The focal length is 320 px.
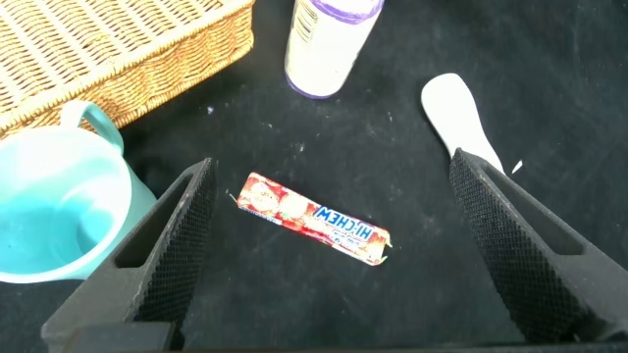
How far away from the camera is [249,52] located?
0.318m

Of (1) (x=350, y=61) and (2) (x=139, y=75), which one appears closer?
(2) (x=139, y=75)

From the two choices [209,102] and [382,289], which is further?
[209,102]

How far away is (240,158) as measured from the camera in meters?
0.279

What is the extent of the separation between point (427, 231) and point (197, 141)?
0.725ft

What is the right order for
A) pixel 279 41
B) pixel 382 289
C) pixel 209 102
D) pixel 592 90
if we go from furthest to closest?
pixel 592 90 → pixel 279 41 → pixel 209 102 → pixel 382 289

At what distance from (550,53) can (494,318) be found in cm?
34.5

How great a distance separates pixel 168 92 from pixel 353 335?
10.08 inches

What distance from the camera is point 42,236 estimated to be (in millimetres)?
210

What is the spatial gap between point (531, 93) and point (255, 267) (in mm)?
371

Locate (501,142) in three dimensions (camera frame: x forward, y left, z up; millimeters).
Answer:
(340, -209, 35)

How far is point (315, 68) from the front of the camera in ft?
0.903

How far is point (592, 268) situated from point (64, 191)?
0.914 ft

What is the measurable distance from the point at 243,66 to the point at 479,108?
0.258 metres

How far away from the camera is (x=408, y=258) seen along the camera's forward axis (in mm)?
277

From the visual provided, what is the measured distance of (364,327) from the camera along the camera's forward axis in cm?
25.0

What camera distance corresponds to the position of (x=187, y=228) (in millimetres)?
87

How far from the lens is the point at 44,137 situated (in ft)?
0.555

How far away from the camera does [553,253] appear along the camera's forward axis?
0.244 ft

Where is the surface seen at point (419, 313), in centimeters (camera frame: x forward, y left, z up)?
(26.2, -9.3, -11.5)

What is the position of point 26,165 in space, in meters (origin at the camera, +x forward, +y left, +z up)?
(0.179, 0.161, 0.006)

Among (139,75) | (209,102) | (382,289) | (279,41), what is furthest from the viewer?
(279,41)

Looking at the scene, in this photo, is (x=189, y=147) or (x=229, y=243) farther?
(x=189, y=147)
